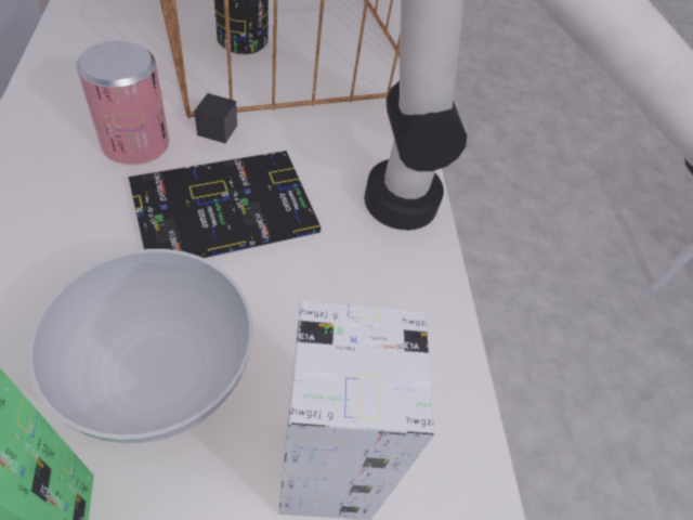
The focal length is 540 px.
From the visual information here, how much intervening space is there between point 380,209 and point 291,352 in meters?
0.18

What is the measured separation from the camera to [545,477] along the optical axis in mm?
1248

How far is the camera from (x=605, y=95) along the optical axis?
2213 millimetres

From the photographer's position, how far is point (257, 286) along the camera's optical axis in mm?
529

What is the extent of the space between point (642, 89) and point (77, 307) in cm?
46.4

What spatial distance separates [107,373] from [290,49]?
0.52 metres

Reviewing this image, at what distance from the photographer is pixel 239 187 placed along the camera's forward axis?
0.59 m

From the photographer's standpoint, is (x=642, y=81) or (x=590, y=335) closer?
(x=642, y=81)

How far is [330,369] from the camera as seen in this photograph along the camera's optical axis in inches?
10.86

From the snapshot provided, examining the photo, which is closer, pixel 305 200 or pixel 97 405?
pixel 97 405

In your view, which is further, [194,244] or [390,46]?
[390,46]

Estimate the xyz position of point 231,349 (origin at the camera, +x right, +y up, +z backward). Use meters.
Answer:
(-0.097, -0.075, -0.459)

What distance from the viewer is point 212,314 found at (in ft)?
1.57

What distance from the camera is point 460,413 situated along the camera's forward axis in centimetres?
47.7

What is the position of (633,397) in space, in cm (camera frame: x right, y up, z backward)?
(74.0, -35.3, -140.1)

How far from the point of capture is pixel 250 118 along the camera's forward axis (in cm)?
67.5

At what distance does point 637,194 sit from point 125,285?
1.86 metres
